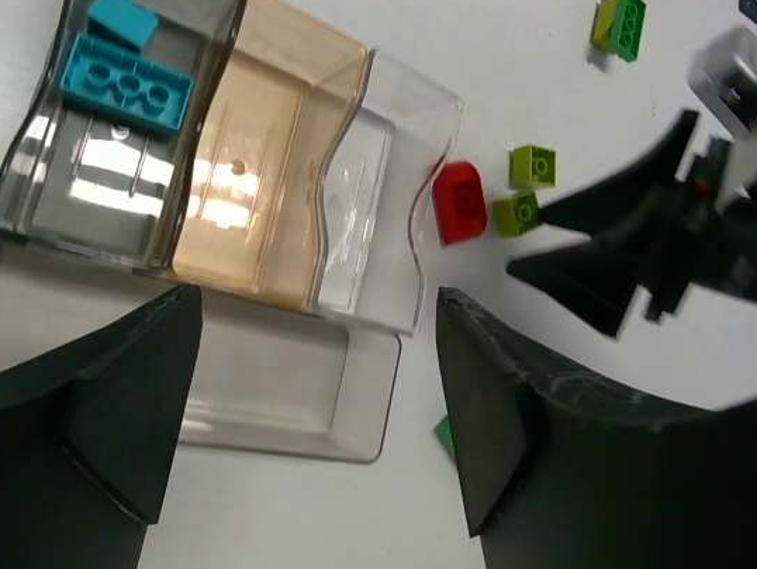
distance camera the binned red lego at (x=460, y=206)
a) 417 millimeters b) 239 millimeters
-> a) 417 millimeters
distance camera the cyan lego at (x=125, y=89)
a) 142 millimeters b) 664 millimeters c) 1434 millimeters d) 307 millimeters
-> d) 307 millimeters
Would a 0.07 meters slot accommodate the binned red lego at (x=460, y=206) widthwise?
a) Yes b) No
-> a) Yes
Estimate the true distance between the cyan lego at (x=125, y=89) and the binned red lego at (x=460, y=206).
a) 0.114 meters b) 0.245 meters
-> b) 0.245 meters
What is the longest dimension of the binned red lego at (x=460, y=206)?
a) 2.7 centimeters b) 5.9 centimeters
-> b) 5.9 centimeters
